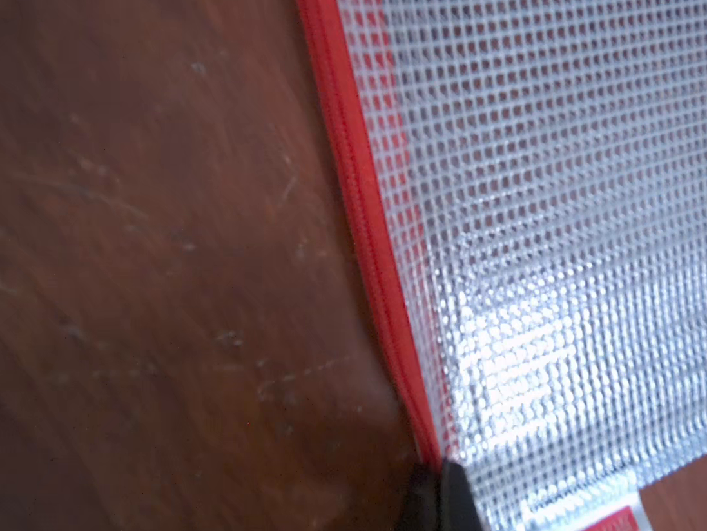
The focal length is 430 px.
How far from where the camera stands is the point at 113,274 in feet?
0.282

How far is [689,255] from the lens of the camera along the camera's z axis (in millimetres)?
93

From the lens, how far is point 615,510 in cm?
10.5

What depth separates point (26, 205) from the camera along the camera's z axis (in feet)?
0.272

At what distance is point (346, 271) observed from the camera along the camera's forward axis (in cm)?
8.9

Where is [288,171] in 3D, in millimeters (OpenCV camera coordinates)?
(-11, -17, 85)

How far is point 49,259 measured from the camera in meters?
0.085

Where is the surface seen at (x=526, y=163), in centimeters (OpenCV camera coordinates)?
(3.7, -2.0, 8.5)

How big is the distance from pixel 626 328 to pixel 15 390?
12.1cm

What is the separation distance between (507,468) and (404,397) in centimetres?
3.0

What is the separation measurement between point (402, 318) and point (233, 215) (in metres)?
0.037

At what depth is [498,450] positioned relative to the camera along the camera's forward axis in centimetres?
9.7

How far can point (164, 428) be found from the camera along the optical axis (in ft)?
0.301

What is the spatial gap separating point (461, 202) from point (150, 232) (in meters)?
0.057

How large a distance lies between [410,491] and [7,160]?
0.087 m

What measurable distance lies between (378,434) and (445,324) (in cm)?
2.6

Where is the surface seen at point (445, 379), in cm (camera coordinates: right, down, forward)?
(2.0, 2.3, 9.3)

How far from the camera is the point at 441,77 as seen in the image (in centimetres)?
8.1
